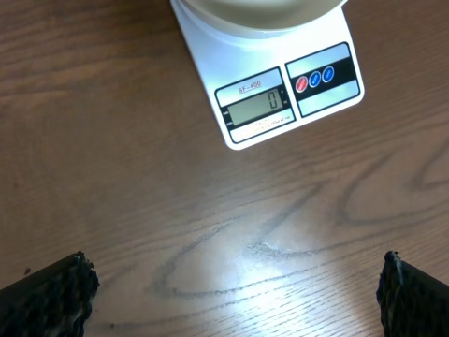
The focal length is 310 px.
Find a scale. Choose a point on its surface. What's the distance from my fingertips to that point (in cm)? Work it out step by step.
Where the fingertips would meet: at (237, 276), depth ~ 9.5 cm
Scale: at (282, 80), depth ~ 29.3 cm
Ahead = object depth - fingertip depth = 29.3 - 9.5 = 19.8 cm
Right of the fingertips ~ 4.1 cm
Down from the fingertips ~ -11.9 cm
Straight-line distance = sqrt(ahead**2 + right**2 + down**2) = sqrt(19.8**2 + 4.1**2 + (-11.9)**2) = 23.5 cm
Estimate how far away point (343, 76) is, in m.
0.303
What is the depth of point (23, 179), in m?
0.287
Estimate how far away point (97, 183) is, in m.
0.296
